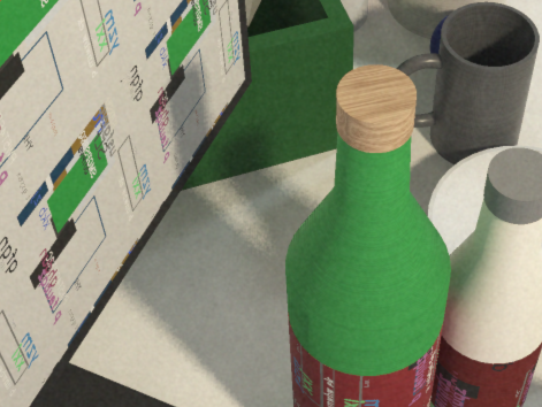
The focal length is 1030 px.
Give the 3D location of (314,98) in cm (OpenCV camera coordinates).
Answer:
(3.0, -7.2, 70.7)

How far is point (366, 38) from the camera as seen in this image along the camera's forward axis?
2.711 ft

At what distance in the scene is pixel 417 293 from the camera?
1.469 ft

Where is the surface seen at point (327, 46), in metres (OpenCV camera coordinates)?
(0.037, -0.103, 0.671)

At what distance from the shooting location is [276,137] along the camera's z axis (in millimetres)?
727

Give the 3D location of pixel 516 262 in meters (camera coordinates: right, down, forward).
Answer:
(0.113, 0.027, 0.473)

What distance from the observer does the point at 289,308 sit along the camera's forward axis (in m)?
0.488

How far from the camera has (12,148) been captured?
40.2cm

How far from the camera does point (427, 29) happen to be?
0.816 metres

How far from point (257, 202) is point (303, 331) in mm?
261

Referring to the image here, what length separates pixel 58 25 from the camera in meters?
0.402

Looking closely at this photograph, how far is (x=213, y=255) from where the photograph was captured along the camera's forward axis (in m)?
0.706

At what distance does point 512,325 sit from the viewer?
1.629 ft

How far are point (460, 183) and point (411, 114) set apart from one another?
0.332 meters
